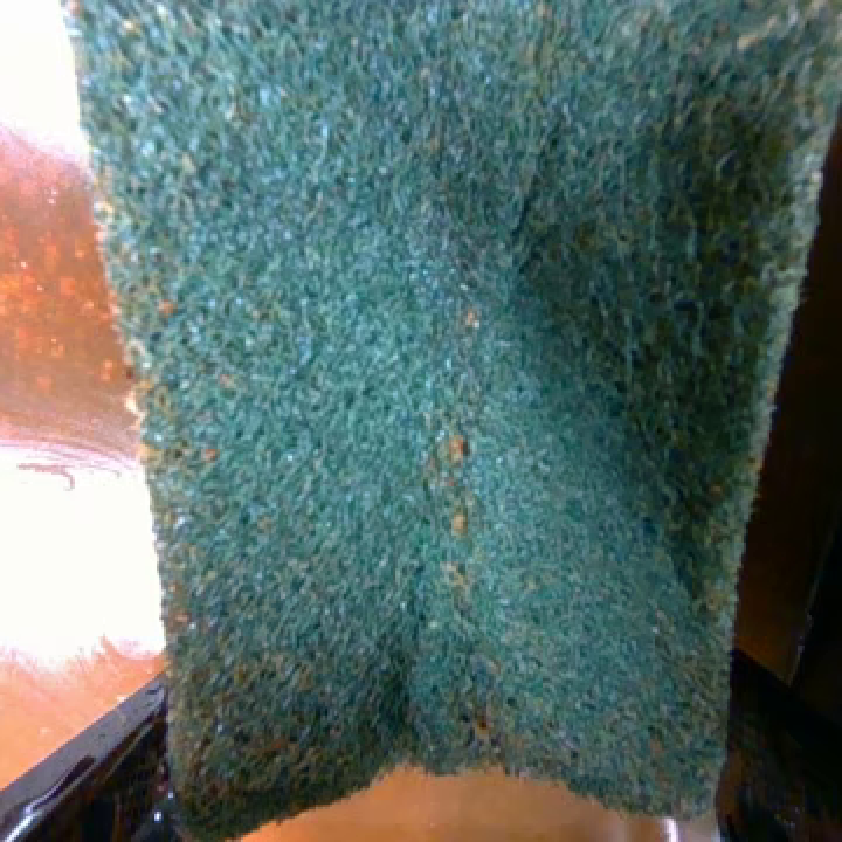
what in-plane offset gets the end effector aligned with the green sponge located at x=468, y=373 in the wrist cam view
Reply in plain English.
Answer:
Just 0.1 cm to the right and 4.3 cm up.
